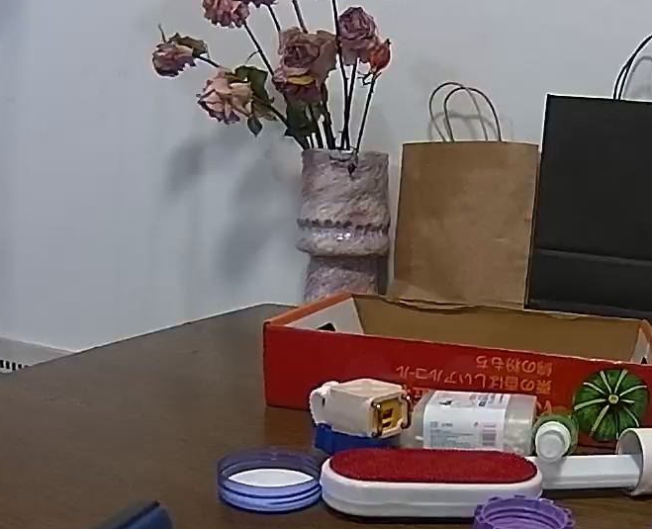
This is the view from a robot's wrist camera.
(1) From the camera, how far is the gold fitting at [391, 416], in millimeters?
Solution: 484 millimeters
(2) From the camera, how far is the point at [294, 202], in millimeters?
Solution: 1172 millimeters
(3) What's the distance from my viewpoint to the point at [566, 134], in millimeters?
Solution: 871 millimeters
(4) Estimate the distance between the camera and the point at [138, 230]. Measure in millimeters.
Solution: 1323 millimeters
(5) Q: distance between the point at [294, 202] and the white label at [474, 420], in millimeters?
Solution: 741 millimeters
